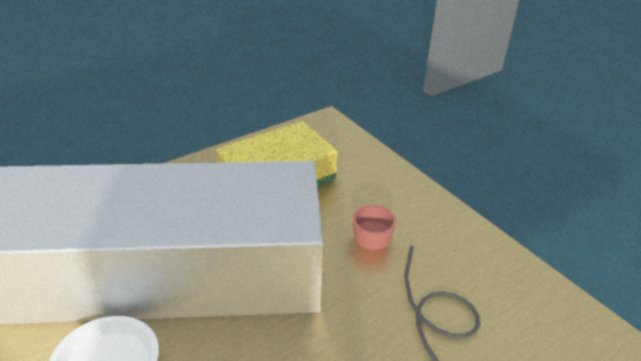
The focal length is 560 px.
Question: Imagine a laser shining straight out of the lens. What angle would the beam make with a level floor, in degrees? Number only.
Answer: 38

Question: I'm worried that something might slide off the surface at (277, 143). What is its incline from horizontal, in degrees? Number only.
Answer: 0

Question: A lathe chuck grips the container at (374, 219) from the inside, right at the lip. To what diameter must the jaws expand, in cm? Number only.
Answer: 2.9

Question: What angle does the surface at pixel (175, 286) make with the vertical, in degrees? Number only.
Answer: 0

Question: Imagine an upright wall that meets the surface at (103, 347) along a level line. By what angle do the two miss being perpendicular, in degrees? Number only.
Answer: 0

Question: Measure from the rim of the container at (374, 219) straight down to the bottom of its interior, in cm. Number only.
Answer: 1.3

